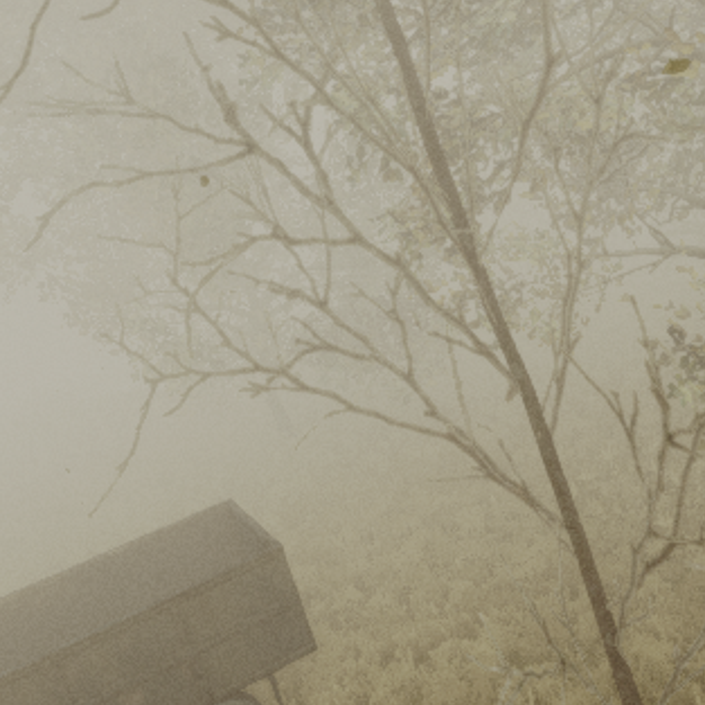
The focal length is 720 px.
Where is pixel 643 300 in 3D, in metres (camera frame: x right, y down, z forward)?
(11.30, -1.98, 28.42)

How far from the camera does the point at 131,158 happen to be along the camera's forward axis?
20256 mm

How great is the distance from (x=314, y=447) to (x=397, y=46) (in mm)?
16940

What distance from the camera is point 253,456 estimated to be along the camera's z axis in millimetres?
23400

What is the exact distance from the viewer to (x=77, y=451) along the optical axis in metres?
34.2

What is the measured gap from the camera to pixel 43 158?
19.3 m

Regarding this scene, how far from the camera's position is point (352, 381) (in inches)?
1165

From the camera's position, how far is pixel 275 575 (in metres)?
8.92

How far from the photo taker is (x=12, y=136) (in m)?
21.8

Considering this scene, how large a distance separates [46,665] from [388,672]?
4406 millimetres

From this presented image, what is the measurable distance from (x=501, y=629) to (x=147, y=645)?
472 cm

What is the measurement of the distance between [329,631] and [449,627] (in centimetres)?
189

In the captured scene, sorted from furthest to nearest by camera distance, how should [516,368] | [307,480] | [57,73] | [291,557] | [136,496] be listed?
[136,496] > [57,73] > [307,480] > [291,557] > [516,368]

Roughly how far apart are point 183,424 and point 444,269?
85.0 ft

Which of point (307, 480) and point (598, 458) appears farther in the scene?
point (307, 480)

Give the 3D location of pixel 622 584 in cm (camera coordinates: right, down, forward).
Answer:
(375, 324, 1007)

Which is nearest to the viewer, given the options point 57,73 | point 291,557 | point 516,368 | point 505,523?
point 516,368

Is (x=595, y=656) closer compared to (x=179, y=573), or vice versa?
(x=595, y=656)

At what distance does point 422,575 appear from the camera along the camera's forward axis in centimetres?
1149

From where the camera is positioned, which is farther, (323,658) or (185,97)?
(185,97)

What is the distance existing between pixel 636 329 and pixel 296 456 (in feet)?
37.7

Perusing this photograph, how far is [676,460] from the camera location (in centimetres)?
1295
